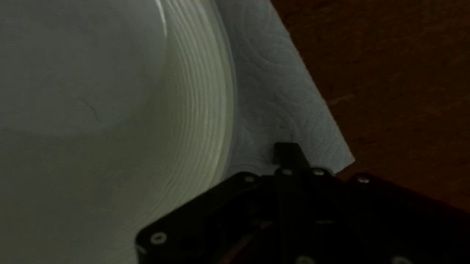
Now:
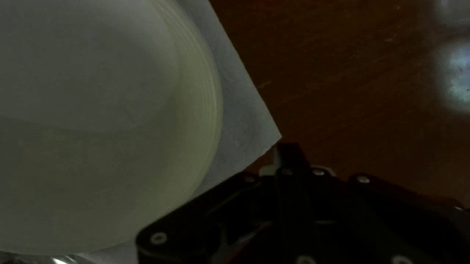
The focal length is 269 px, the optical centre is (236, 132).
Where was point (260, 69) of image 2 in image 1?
[337, 72]
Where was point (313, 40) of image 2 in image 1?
[444, 24]
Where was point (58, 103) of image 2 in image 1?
[18, 103]
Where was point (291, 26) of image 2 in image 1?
out of view
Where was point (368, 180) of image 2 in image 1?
on the gripper
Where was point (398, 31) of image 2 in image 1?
out of view
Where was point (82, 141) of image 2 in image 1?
[49, 159]
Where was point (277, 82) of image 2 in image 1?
[364, 95]
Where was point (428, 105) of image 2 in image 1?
out of view
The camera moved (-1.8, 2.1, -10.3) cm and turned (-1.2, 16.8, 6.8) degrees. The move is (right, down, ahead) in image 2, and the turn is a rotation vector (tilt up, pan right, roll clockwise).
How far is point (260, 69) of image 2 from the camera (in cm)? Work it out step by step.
In image 1: (337, 72)
Lens distortion: small
With the camera's turn undone = (337, 72) rotated by (1.2, -16.8, -6.8) degrees = (247, 63)
Disparity in x = 247 − 260 = -13 px
Pixels from centre = 247 − 236 = 11 px
Depth = (focal length × move right − pixels from centre × move ahead) / disparity = (269 × (-1.8) − 11 × (-10.3)) / (-13) = (-484.2 − (-113.3)) / (-13) = -370.9 / (-13) = 28.5 cm
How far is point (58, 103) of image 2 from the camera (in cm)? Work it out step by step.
In image 1: (18, 103)
Lens distortion: small
With the camera's turn undone = (18, 103) rotated by (1.2, -16.8, -6.8) degrees = (-164, 127)
Disparity in x = -164 − 58 = -222 px
Pixels from centre = -164 − 236 = -400 px
Depth = (focal length × move right − pixels from centre × move ahead) / disparity = (269 × (-1.8) − (-400) × (-10.3)) / (-222) = (-484.2 − 4120) / (-222) = -4604.2 / (-222) = 20.7 cm
